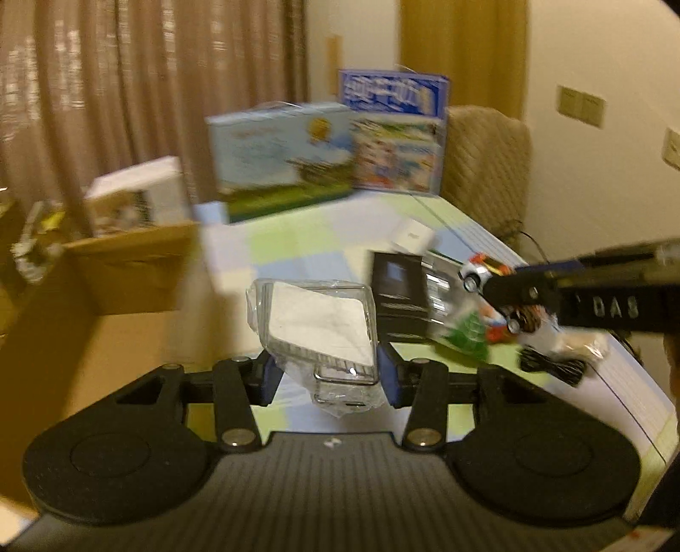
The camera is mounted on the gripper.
### Please report how much more distance separates the camera from the point at 303,193 than from the point at 270,112.
roughly 87mm

### What's the camera's distance to the point at 486,401?
roughly 71mm

### Tell me the distance from the camera to the point at 563,319.
roughly 91mm

### Which object, the point at 512,231 or the point at 489,172, has more distance to the camera?
the point at 512,231

